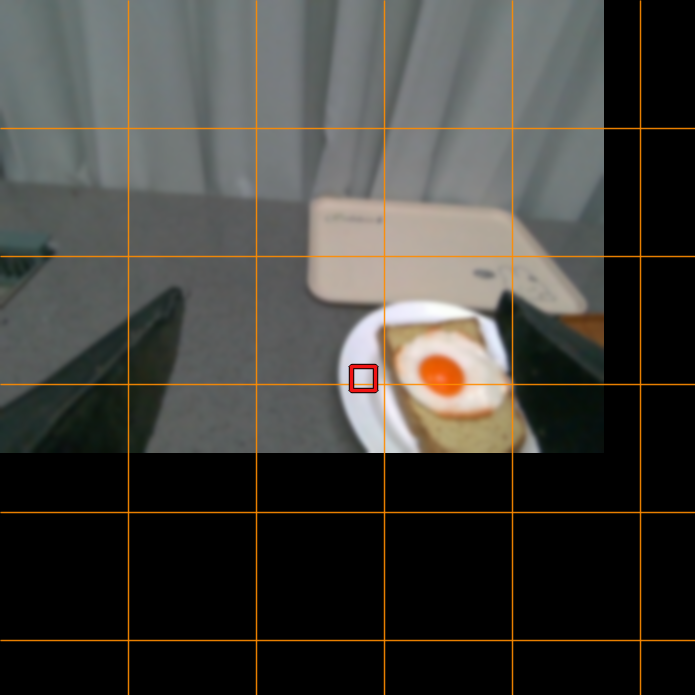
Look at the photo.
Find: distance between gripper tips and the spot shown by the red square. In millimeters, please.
304 millimeters

